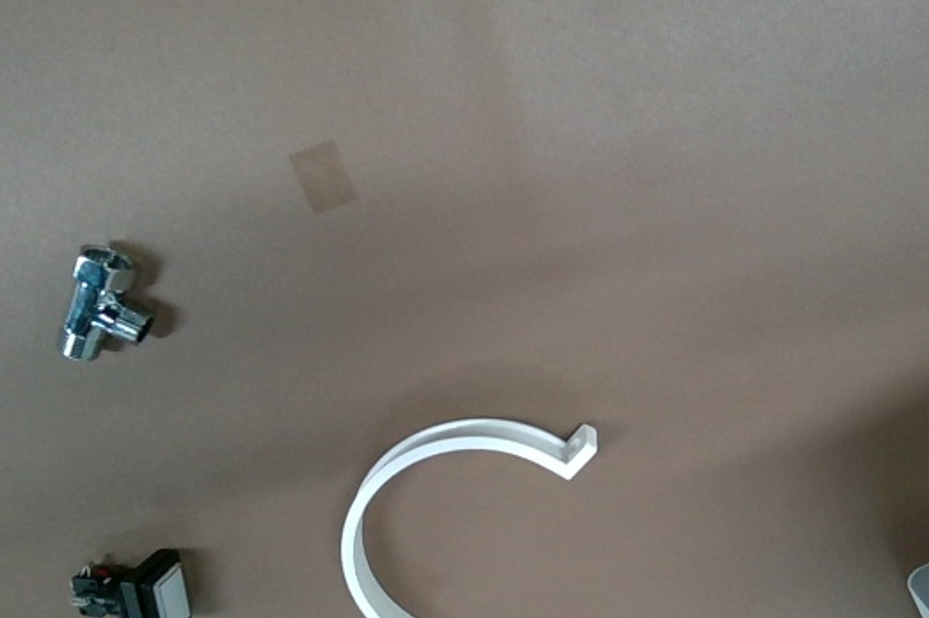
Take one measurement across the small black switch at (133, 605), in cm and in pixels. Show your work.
Physical span ≈ 6.0 cm
Edge pixels: (87, 616), (188, 593)
Span in pixels = √((188 - 87)² + (616 - 593)²) = 104 px
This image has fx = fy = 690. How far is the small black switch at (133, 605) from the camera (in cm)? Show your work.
Depth = focal length × physical span / span in pixels = 690 × 6.0 / 104 = 39.8 cm
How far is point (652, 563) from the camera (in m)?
0.432
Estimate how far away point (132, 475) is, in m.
0.392
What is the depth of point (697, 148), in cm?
33.7
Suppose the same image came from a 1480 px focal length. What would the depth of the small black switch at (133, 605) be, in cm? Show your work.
Depth = focal length × physical span / span in pixels = 1480 × 6.0 / 104 = 85.4 cm
